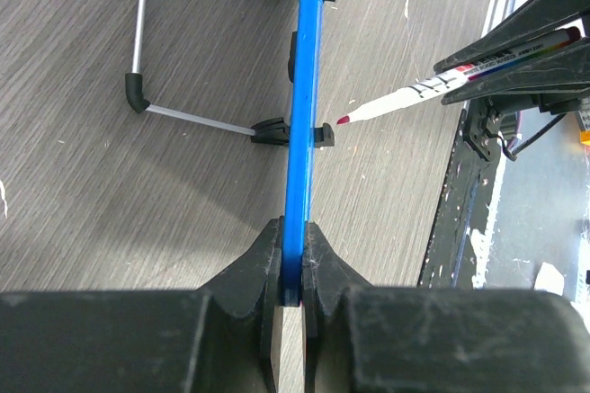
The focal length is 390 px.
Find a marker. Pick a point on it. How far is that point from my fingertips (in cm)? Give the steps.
Where the fingertips would meet: pixel (290, 229), depth ≈ 14.9 cm
Marker: pixel (446, 81), depth ≈ 20.0 cm
Forward = object depth - fingertip depth = 20.0 - 14.9 = 5.1 cm
Right of the fingertips ≈ 8.0 cm
Down from the fingertips ≈ -7.0 cm
Distance = sqrt(forward^2 + right^2 + down^2) = sqrt(5.1^2 + 8.0^2 + (-7.0)^2) = 11.8 cm
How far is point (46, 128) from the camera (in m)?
0.228
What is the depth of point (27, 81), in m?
0.224
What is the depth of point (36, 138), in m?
0.225
